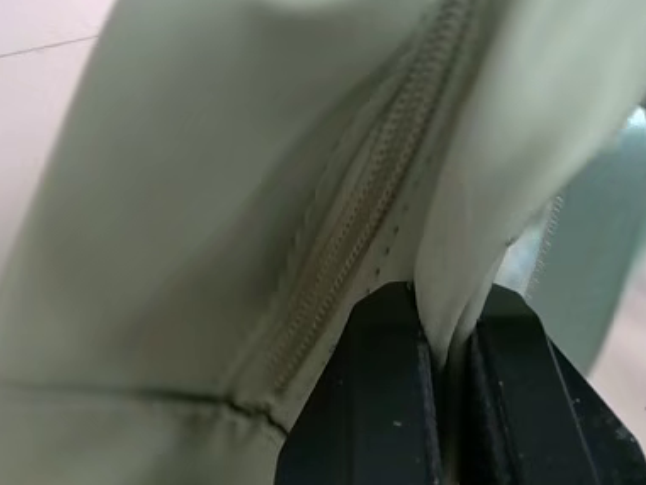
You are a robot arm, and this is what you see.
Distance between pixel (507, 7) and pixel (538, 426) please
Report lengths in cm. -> 4.9 centimeters
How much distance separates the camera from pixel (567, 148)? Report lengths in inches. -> 2.8 inches
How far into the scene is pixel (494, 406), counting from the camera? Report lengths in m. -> 0.063 meters
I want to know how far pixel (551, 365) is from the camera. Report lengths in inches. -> 2.6 inches
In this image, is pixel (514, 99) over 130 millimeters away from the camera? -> no
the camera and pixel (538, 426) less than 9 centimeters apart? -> yes
